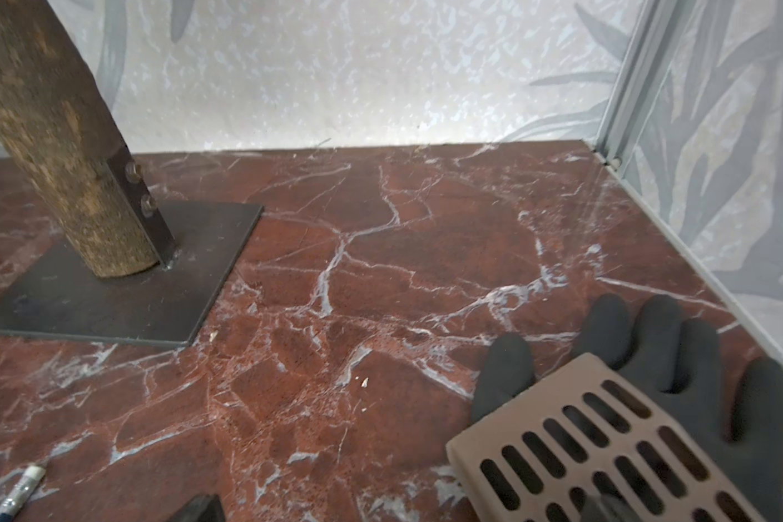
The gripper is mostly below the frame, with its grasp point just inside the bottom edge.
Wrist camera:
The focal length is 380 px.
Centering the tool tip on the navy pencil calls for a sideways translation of 6.9 inches to the left.
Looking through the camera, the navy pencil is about 6.9 inches away.
